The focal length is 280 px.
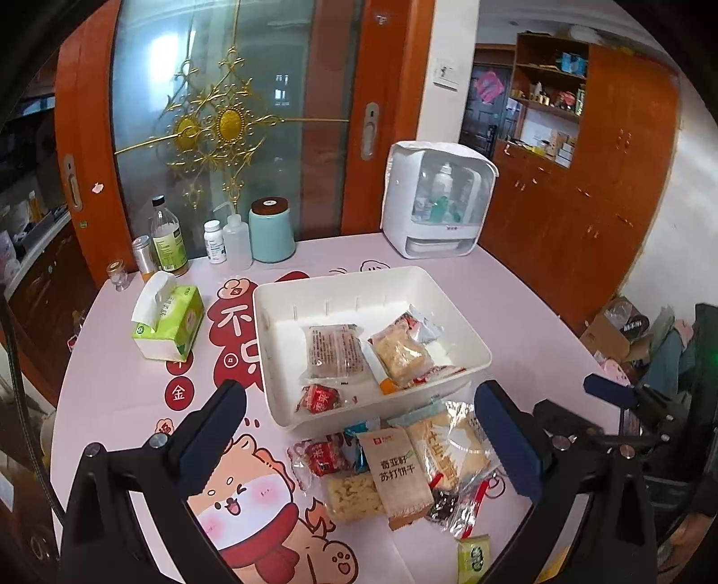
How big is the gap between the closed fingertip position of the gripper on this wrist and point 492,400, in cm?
6.5

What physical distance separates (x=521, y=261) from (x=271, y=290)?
82.97 inches

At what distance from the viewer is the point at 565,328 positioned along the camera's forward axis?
566 millimetres

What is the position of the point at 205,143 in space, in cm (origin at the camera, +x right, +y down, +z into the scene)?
(-35.2, -37.2, 49.1)

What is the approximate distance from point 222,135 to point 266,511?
2.339ft

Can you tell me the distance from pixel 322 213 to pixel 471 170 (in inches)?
16.70

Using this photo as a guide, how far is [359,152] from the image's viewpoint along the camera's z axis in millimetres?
648

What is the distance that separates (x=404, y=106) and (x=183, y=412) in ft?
2.66

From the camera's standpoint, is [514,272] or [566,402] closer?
[566,402]

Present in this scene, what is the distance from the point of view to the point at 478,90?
2160 millimetres

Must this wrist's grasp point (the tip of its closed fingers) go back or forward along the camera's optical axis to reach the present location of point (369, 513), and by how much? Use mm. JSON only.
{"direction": "forward", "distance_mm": 115}

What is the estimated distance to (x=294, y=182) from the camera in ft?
2.17

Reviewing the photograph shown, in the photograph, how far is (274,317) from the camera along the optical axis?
0.48 meters

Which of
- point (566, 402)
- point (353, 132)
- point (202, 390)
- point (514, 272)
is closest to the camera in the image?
point (202, 390)

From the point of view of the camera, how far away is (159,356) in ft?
1.24

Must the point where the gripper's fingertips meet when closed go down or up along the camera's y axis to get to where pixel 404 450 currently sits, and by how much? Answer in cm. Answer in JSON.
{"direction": "down", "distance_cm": 14.3}

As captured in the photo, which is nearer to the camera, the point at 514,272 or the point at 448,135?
the point at 448,135

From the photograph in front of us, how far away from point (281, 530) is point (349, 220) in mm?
745

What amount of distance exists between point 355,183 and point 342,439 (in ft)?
2.05

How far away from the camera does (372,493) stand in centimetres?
26.4

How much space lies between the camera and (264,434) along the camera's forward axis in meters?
0.33

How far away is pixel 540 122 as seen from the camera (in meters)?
1.56

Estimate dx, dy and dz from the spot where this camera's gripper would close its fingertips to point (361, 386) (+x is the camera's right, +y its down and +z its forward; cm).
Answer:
(0.6, 8.3, 25.7)

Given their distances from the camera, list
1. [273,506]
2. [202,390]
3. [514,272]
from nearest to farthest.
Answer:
[273,506]
[202,390]
[514,272]

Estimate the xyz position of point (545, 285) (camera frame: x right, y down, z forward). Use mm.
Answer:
(1432, -148, 1749)

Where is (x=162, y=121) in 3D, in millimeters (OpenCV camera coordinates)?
(-443, -417, 405)

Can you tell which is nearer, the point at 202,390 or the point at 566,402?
the point at 202,390
